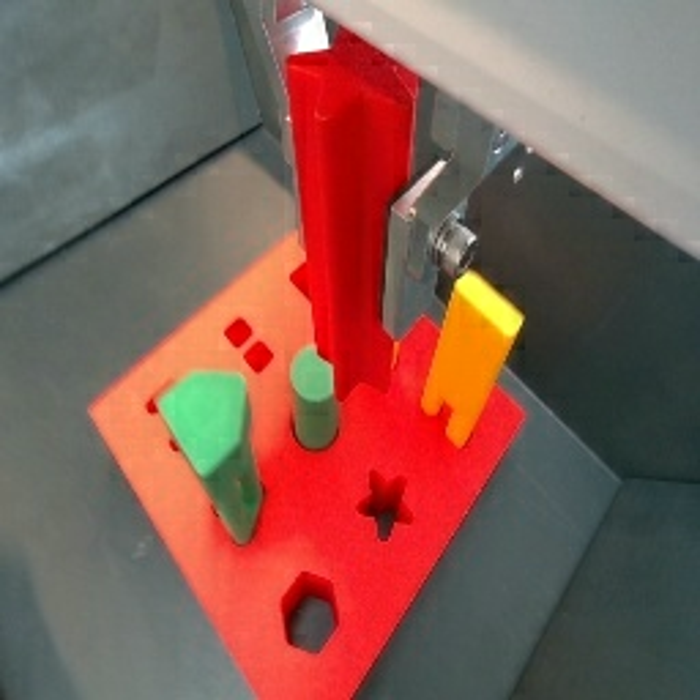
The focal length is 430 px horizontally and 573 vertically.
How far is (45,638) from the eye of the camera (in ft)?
0.942

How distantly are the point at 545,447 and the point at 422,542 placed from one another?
0.506 ft

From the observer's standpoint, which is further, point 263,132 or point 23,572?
point 263,132

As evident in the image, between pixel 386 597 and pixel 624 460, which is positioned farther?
pixel 624 460

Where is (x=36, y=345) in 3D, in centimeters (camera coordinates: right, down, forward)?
(-28.0, -0.3, 38.8)

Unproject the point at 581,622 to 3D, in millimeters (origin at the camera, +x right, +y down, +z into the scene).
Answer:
(163, 140, 289)

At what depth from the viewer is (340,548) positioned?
272mm

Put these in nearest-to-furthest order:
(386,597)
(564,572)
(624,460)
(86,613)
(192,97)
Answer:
(386,597) < (86,613) < (564,572) < (624,460) < (192,97)

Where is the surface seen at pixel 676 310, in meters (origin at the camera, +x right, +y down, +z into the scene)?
(0.222, -0.020, 0.280)

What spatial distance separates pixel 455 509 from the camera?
287 mm

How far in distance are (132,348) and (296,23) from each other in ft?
1.089

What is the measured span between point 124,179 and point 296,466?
0.334 m

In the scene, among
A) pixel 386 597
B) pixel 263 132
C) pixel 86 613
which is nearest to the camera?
pixel 386 597

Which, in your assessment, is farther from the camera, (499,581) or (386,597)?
(499,581)

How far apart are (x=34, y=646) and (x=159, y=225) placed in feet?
1.005

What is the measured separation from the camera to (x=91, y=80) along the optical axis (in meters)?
0.445

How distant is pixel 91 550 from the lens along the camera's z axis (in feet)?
1.026

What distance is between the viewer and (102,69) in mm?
450

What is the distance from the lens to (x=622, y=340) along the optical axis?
0.313m

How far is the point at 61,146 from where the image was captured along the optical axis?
0.434 m

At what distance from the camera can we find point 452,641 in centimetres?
29.6

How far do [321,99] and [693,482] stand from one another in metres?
0.359

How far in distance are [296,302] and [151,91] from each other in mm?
282
